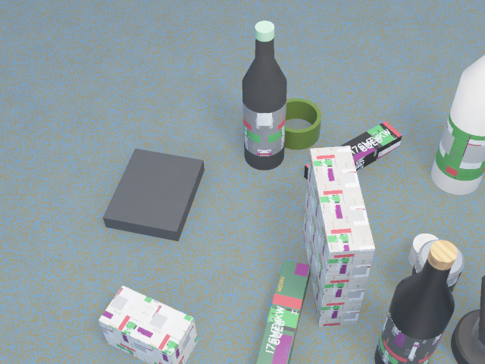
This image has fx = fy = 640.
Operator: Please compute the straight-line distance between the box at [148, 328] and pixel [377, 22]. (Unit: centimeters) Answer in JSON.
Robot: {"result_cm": 91.6}
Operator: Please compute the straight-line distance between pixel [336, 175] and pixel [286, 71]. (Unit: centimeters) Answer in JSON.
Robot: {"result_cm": 51.7}
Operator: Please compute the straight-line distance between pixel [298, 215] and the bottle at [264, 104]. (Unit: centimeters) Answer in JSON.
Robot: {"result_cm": 21.0}
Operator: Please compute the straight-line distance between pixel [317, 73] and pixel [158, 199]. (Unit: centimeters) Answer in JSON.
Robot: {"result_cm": 47.2}
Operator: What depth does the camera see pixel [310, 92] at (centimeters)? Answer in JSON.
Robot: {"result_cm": 133.6}
